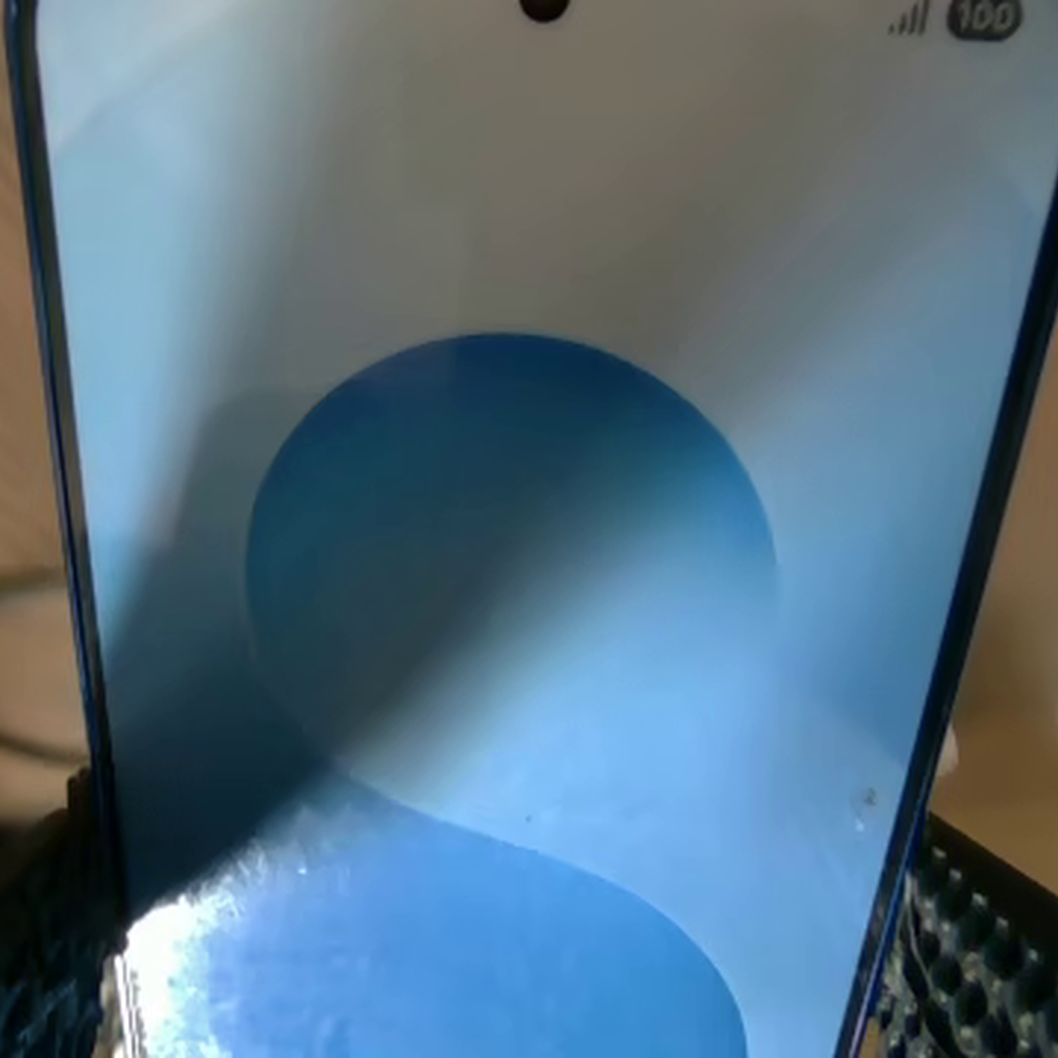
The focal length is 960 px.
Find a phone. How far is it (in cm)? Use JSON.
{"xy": [545, 289], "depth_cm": 6.9}
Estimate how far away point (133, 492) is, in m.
0.078
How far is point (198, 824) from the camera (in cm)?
8.8
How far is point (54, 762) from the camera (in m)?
0.421
